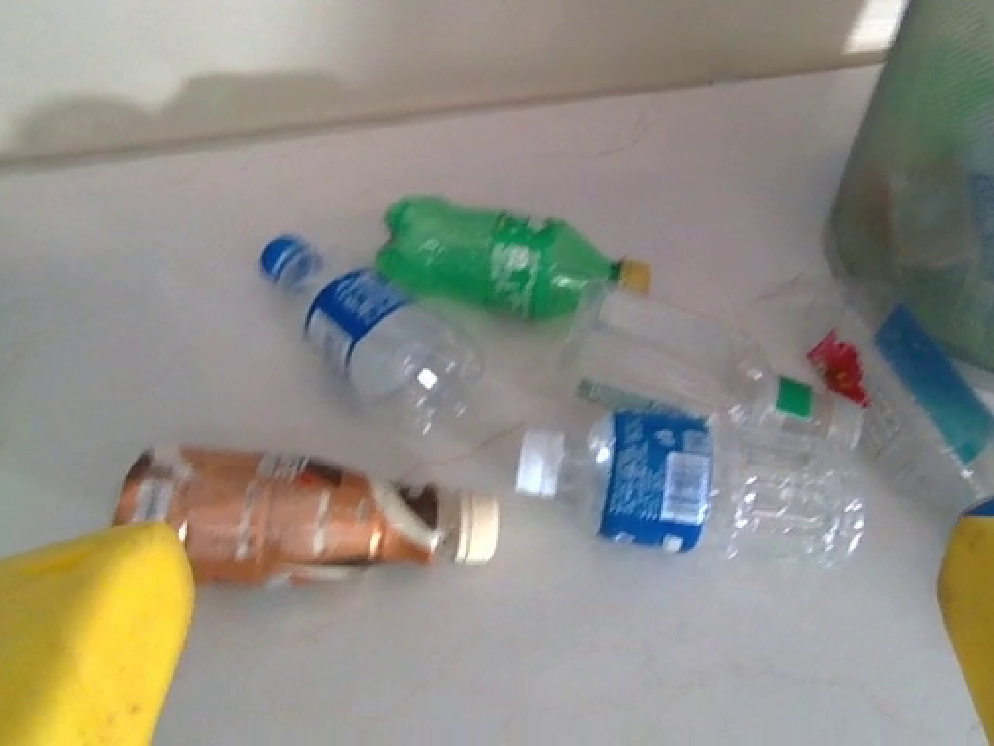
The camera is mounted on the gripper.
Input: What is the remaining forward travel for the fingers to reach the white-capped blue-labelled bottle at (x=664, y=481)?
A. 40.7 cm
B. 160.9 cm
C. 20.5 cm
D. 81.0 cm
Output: C. 20.5 cm
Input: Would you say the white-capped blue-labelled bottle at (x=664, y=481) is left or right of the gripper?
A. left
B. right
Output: B. right
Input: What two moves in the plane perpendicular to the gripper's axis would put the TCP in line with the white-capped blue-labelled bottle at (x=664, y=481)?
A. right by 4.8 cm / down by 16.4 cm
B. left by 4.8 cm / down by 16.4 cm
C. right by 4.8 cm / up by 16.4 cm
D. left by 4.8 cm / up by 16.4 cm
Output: A. right by 4.8 cm / down by 16.4 cm
